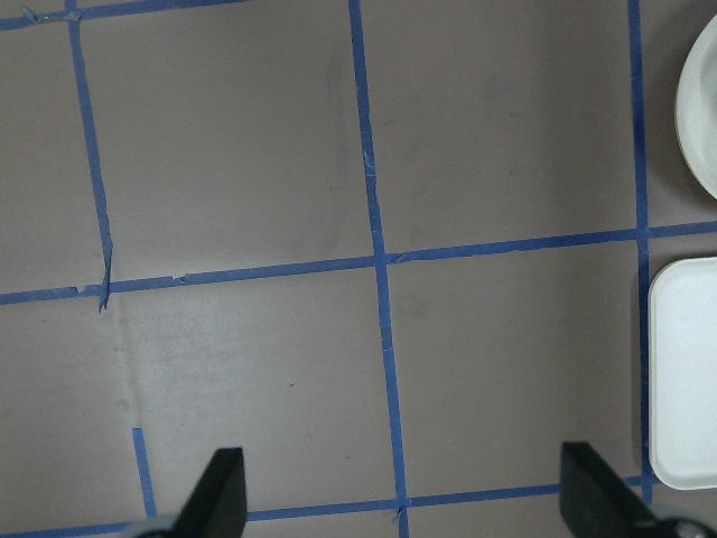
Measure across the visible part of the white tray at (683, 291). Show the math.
True size: about 22.4 cm
Opposite edges: (683, 260), (683, 489)
Size in pixels = 489 - 260 = 229 px
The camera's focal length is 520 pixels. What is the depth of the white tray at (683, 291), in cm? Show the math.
Distance from the camera = focal length * true size / size in pixels = 520 * 22.4 / 229 = 50.9 cm
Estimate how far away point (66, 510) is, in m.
0.51
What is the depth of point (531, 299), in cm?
48.2
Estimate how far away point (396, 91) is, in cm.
45.6
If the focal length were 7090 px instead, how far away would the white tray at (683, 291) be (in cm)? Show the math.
Distance from the camera = focal length * true size / size in pixels = 7090 * 22.4 / 229 = 693.5 cm
